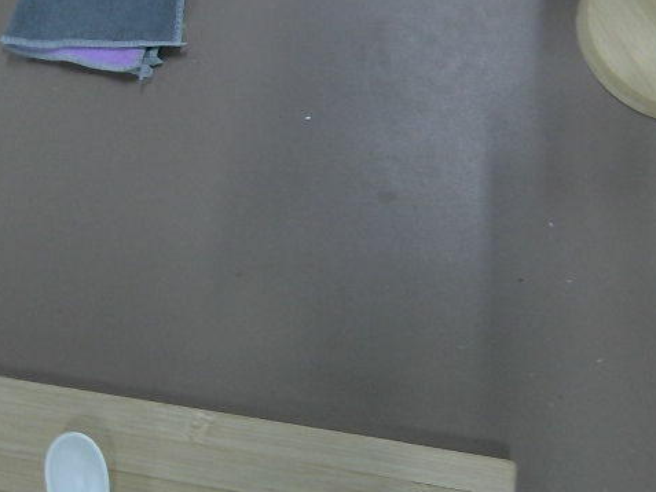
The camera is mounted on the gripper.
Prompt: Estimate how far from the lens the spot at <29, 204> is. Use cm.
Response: approx. 45.0 cm

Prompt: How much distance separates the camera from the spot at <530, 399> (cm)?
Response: approx. 38.9 cm

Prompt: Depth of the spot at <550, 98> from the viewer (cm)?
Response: approx. 44.3 cm

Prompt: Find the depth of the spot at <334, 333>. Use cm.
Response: approx. 40.9 cm

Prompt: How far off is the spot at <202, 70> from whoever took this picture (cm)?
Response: approx. 47.0 cm

